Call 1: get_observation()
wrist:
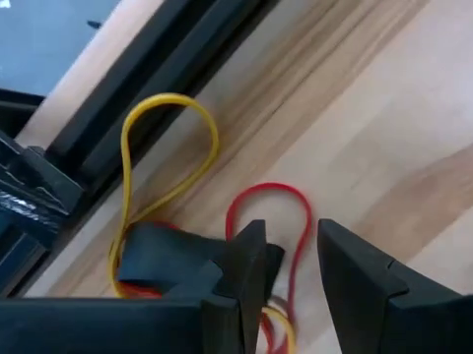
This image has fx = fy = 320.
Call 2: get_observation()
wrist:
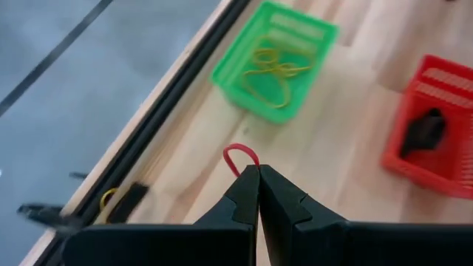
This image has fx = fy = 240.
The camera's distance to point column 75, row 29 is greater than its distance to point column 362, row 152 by 125.0 centimetres.
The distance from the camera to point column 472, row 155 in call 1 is 9.7 centimetres.
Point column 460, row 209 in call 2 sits 27.9 centimetres from the camera.
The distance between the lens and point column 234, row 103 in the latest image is 34.0 centimetres.
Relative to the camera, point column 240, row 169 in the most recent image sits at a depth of 30.6 centimetres.
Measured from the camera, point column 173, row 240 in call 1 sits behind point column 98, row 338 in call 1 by 8.4 centimetres.
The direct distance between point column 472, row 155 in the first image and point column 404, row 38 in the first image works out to 4.4 centimetres.
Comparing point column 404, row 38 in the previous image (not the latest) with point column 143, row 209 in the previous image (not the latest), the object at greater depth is point column 143, row 209 in the previous image (not the latest).
